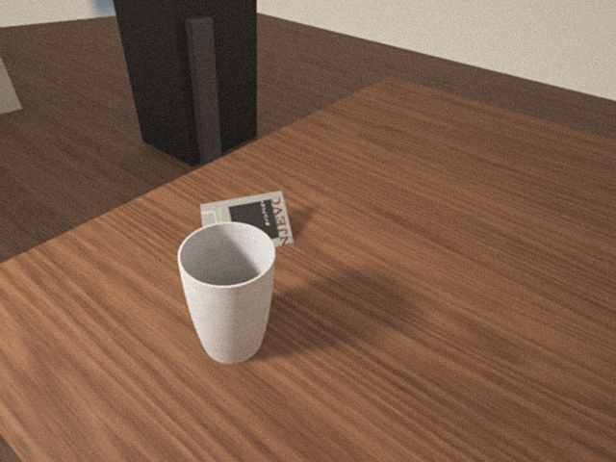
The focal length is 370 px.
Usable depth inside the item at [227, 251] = 0.118 m
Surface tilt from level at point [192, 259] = 89°
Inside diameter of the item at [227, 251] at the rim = 0.077 m
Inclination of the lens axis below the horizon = 39°
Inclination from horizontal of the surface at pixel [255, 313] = 87°
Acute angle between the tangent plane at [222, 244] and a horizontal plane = 89°
